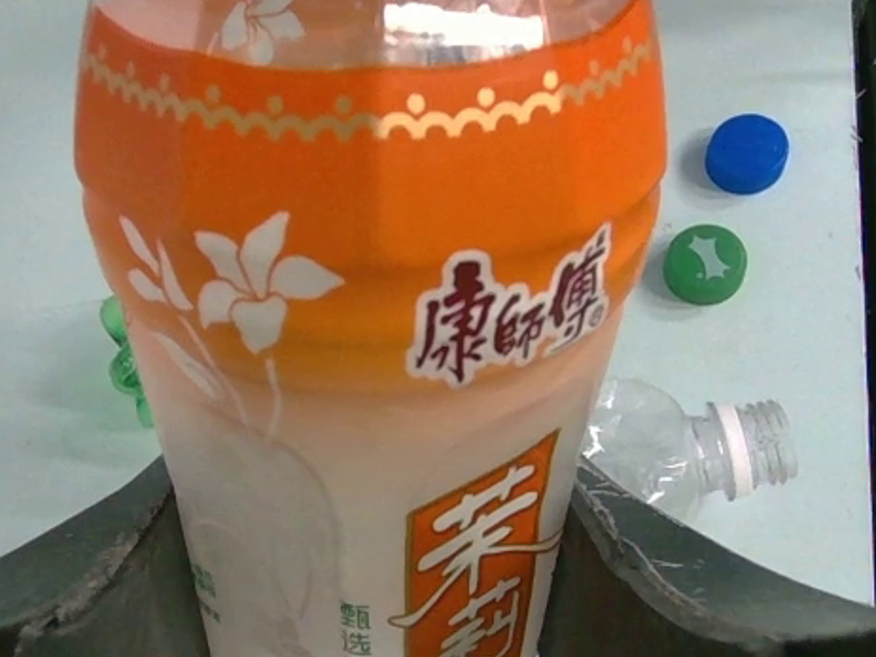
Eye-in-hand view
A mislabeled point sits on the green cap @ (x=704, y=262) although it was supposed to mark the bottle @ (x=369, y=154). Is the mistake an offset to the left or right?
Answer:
right
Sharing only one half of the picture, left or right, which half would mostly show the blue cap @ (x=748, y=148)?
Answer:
right
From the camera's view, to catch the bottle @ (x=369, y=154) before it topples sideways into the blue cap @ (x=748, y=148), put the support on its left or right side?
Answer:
right
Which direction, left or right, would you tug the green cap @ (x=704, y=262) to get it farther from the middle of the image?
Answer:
right
